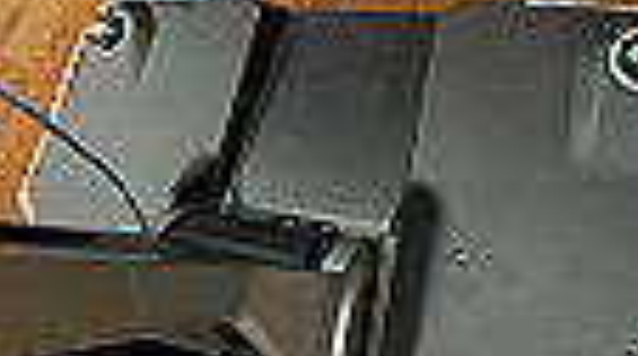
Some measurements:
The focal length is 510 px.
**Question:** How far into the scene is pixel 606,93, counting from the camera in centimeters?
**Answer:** 38.1 cm from the camera.

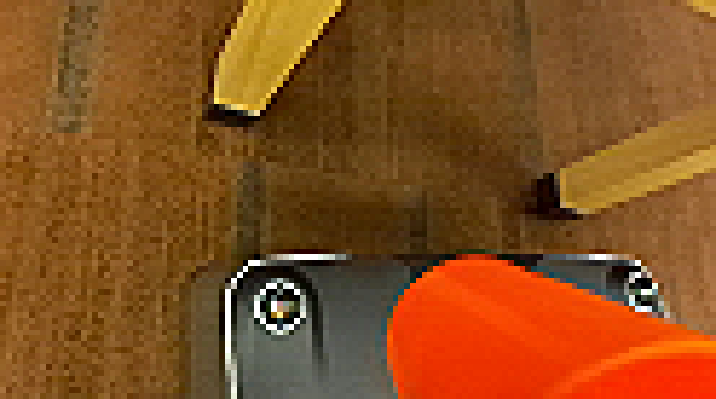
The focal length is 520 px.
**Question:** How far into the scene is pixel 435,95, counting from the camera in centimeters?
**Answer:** 109.2 cm from the camera.

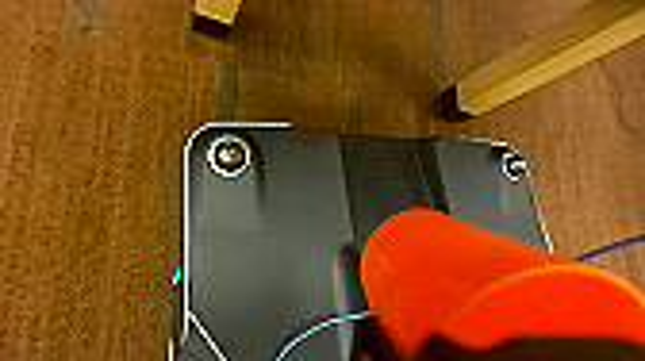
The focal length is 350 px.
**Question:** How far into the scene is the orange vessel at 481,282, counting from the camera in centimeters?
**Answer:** 9.8 cm from the camera.

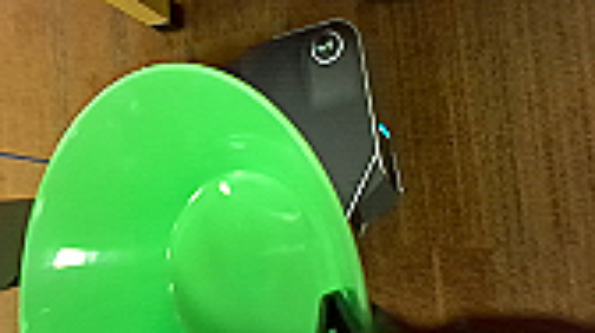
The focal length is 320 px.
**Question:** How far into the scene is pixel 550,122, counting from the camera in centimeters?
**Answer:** 65.4 cm from the camera.

